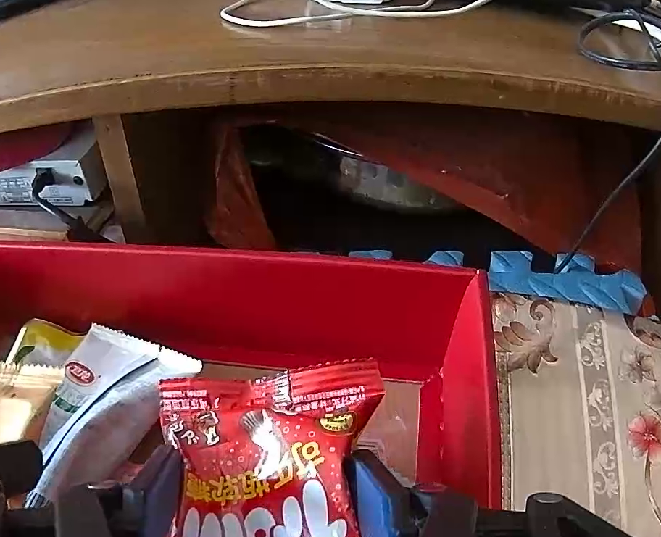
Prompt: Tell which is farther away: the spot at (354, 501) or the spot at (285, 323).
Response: The spot at (285, 323).

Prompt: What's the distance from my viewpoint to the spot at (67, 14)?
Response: 359 millimeters.

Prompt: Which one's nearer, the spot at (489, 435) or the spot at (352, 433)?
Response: The spot at (352, 433).

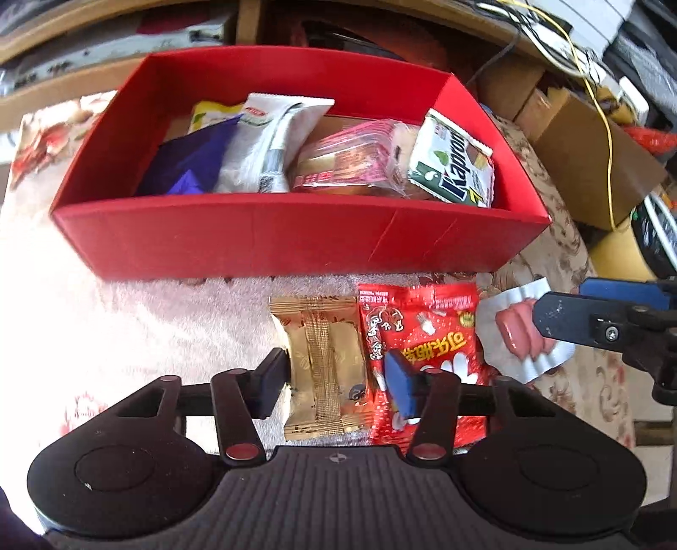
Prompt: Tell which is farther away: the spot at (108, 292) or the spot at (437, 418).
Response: The spot at (108, 292).

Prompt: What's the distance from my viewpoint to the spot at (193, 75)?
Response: 207 millimeters.

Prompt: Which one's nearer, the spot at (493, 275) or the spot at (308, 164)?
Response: The spot at (308, 164).

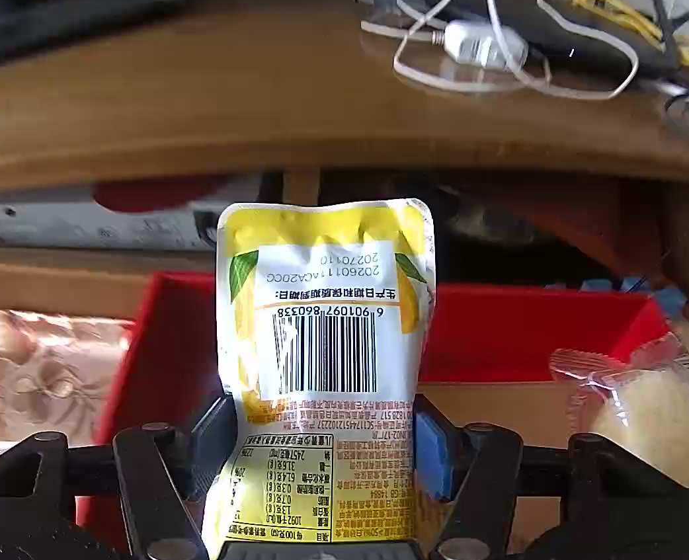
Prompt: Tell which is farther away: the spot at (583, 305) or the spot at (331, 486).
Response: The spot at (583, 305).

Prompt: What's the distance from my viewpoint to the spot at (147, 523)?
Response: 64 millimeters.

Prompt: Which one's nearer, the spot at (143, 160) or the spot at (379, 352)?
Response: The spot at (379, 352).

